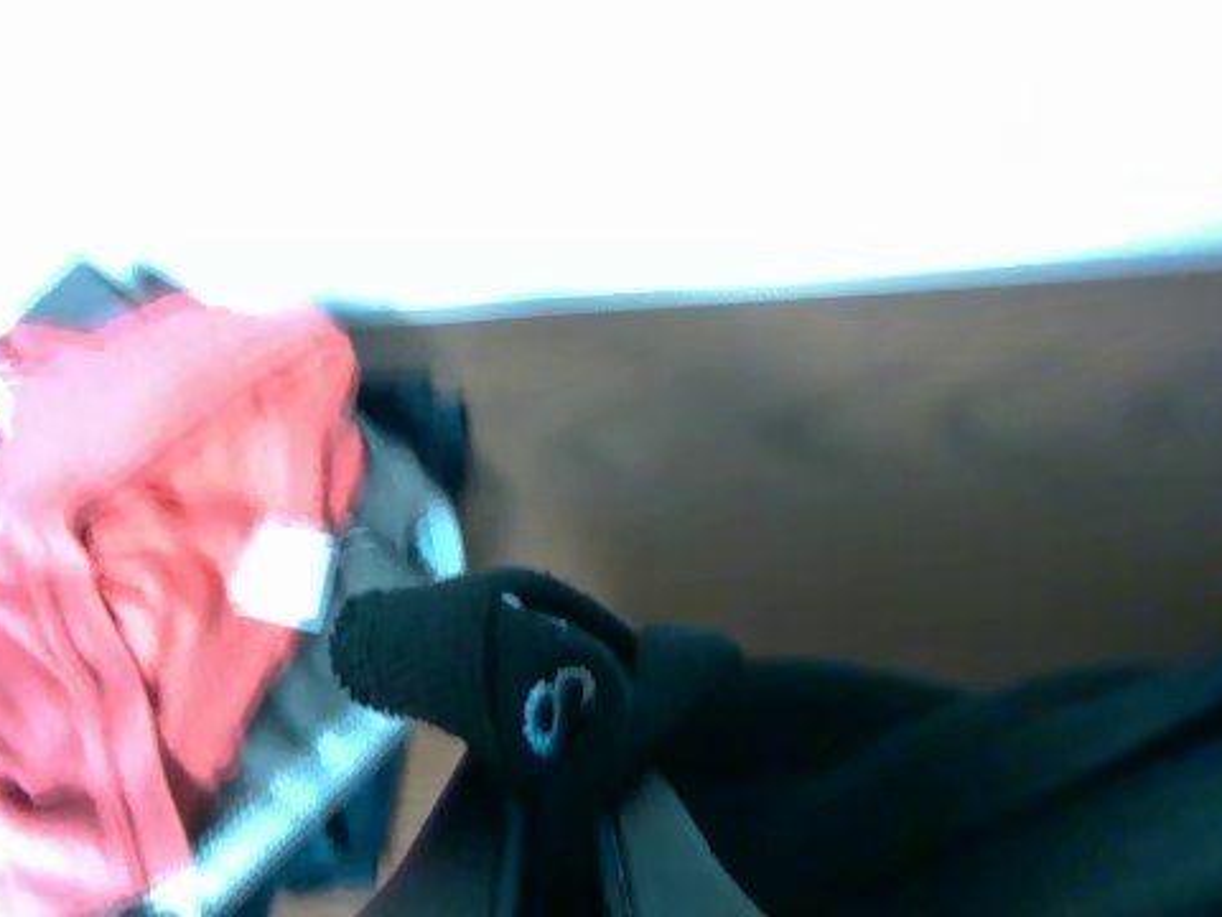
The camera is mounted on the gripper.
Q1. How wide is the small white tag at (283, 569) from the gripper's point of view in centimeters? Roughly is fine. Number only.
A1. 4

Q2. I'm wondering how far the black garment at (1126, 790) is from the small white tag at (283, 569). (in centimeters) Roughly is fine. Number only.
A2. 32

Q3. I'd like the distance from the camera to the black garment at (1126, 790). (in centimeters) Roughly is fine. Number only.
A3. 30

